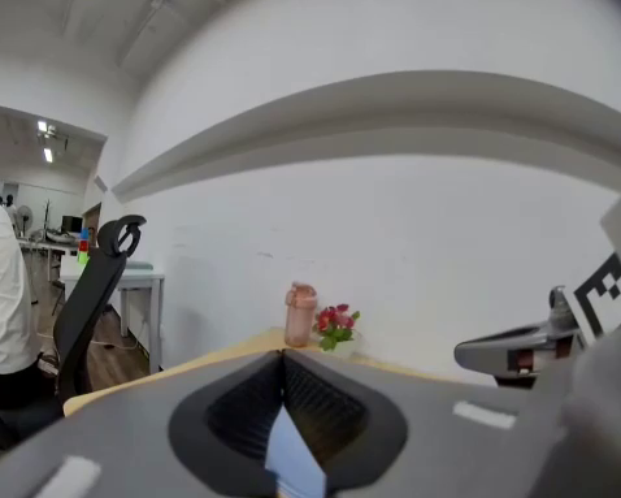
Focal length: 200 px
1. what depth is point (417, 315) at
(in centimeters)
48.2cm
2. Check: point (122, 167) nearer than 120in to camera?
yes
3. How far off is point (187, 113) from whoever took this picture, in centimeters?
77.4cm
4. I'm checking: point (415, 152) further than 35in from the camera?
no
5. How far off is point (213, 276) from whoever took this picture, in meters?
0.793m
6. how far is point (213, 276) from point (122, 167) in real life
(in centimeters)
175.2cm
